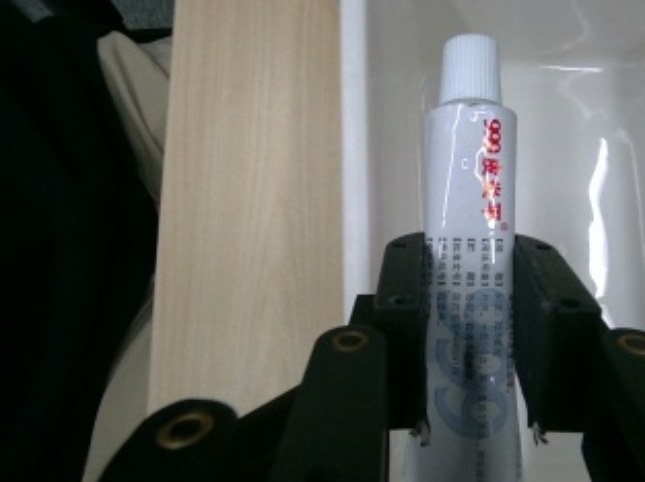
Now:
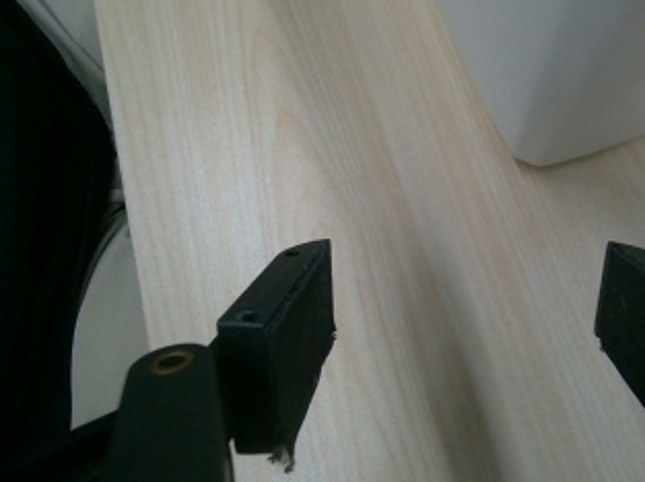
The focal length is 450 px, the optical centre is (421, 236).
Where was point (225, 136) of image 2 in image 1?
[228, 352]
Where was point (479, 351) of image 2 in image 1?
out of view
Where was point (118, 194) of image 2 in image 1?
[154, 284]
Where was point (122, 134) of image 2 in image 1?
[157, 326]
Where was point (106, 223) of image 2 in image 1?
[139, 314]
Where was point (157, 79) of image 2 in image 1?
[191, 286]
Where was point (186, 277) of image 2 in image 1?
hidden
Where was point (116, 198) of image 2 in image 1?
[152, 289]
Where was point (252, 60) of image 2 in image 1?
[263, 293]
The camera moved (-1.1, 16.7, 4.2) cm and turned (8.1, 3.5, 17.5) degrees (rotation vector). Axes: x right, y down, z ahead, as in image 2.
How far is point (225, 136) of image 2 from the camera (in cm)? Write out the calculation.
Same point in image 1: (228, 352)
Lens distortion: small
Corrected for the turn = (228, 352) rotated by (-8.1, -3.5, -17.5) degrees = (241, 489)
Shift in y = 489 - 136 = 353 px
Pixels from centre = 489 - 236 = 253 px
Depth = (focal length * move down - pixels from centre * move ahead) / shift = (450 * 16.7 - 253 * 4.2) / 353 = (7515 - 1062.6) / 353 = 6452.4 / 353 = 18.3 cm
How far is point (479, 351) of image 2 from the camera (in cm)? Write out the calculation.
Same point in image 1: out of view, so can't triangulate
Depth by eye: about 15.8 cm
